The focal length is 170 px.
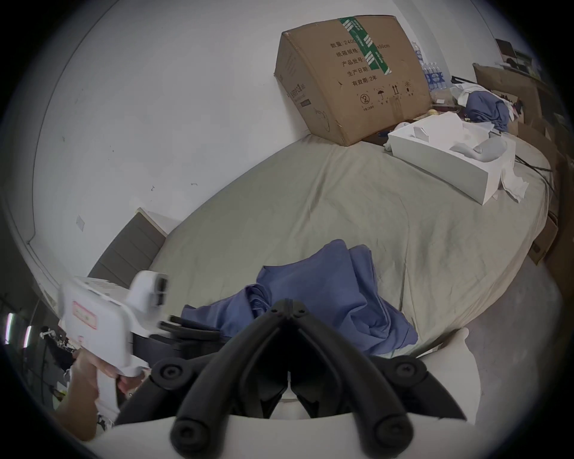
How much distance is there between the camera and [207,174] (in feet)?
3.688

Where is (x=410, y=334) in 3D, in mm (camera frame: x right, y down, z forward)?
(125, 107, 121)

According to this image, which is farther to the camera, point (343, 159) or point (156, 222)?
point (156, 222)

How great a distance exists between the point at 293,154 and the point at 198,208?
804 mm

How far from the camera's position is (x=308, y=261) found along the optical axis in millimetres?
248

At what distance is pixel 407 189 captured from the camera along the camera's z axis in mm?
270

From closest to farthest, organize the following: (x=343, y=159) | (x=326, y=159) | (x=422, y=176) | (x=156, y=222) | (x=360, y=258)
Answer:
(x=360, y=258), (x=422, y=176), (x=343, y=159), (x=326, y=159), (x=156, y=222)

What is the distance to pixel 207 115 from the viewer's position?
2.921 ft

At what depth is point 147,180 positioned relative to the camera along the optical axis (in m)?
1.044

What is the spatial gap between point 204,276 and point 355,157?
563 millimetres

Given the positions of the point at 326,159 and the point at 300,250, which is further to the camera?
the point at 326,159

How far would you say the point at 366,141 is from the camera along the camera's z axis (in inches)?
20.03

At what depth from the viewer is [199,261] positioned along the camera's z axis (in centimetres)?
51.3

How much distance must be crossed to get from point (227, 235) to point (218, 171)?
0.799 meters

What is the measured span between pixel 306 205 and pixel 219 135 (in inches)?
37.88

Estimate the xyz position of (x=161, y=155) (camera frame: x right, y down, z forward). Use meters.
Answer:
(-0.934, -0.557, 0.970)

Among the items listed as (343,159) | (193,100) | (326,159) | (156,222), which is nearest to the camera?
(343,159)

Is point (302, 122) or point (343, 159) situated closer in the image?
point (343, 159)

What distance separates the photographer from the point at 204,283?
40.3 centimetres

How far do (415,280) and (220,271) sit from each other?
0.404 m

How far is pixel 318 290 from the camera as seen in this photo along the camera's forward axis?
19.6 centimetres

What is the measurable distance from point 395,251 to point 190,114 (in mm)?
1313

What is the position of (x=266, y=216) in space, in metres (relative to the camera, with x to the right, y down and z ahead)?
(-0.056, -0.036, 0.475)
